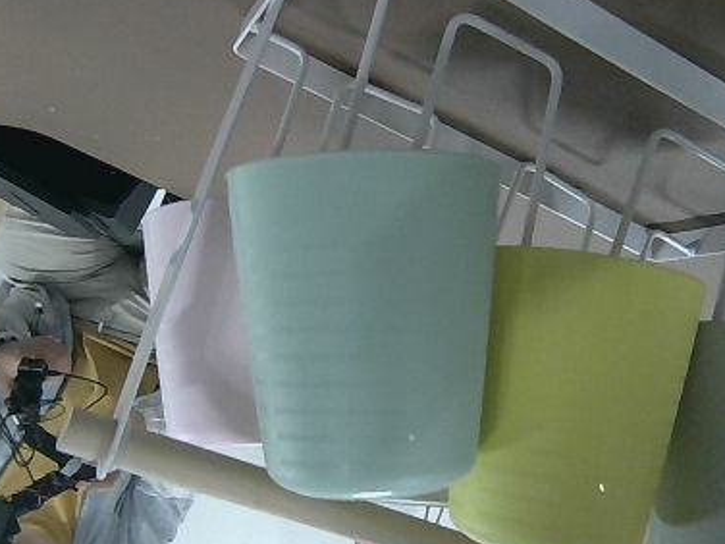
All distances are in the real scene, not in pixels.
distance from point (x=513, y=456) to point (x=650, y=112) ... 0.149 m
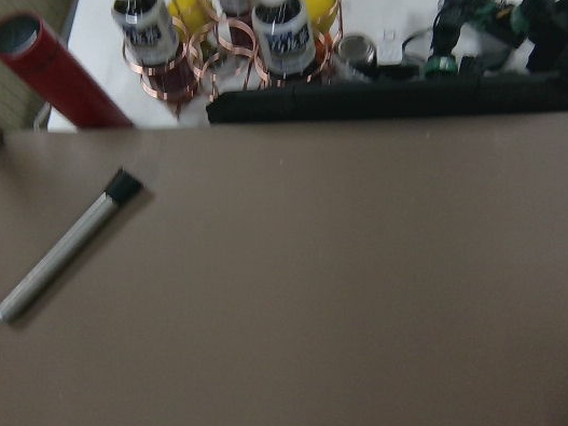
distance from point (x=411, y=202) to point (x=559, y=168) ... 0.148 m
